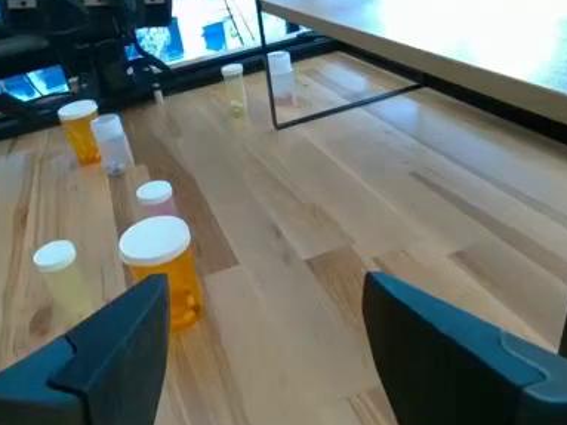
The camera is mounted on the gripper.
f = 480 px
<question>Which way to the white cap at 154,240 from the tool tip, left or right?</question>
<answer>left</answer>
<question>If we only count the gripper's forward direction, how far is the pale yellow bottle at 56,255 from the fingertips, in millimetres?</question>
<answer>185 mm</answer>
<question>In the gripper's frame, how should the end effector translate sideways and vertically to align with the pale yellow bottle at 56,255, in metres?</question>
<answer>0.121 m left / 0.081 m down</answer>
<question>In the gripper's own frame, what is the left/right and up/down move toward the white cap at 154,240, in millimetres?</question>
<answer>55 mm left / 66 mm down</answer>
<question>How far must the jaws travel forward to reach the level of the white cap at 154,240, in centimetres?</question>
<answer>17.5 cm</answer>
